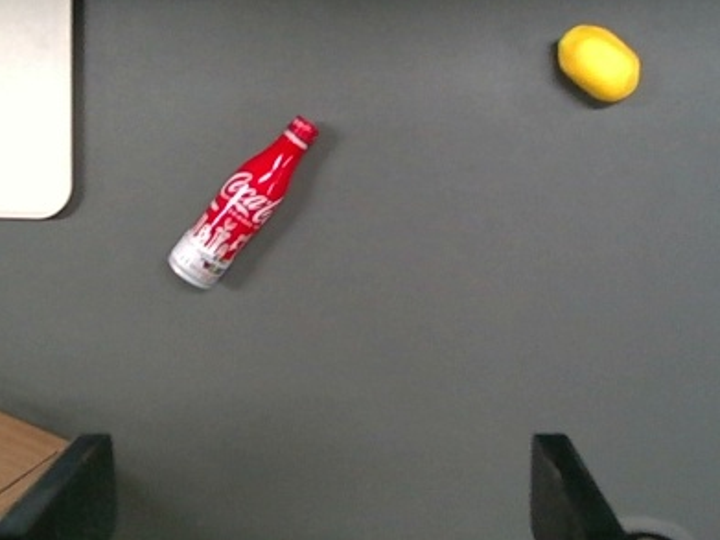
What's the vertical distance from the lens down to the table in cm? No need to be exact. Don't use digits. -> seventy centimetres
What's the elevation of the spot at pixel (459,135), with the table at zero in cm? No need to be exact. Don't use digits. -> zero centimetres
